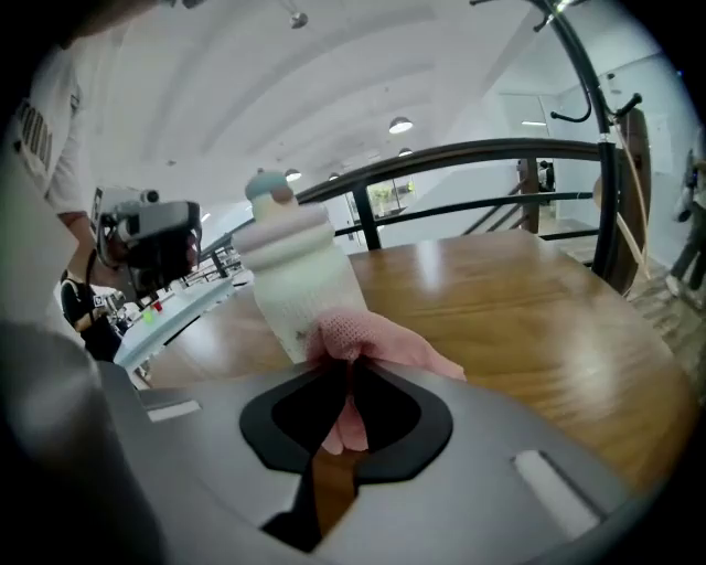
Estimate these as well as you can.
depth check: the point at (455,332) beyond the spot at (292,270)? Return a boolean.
True
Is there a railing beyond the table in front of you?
Yes, there is a dark railing beyond the table.
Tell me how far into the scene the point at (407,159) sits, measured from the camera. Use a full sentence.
The distance from the camera to the point at (407,159) is 52.5 centimeters.
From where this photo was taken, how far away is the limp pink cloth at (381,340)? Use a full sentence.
Looking through the camera, the limp pink cloth at (381,340) is about 10.6 centimeters away.
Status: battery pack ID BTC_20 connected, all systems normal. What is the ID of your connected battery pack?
The connected battery pack's ID is BTC_20.
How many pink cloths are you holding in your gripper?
One.
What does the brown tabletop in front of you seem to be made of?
It seems to be made of wood.
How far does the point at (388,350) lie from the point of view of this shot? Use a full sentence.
The picture puts the point at (388,350) at a depth of 10.6 centimeters.
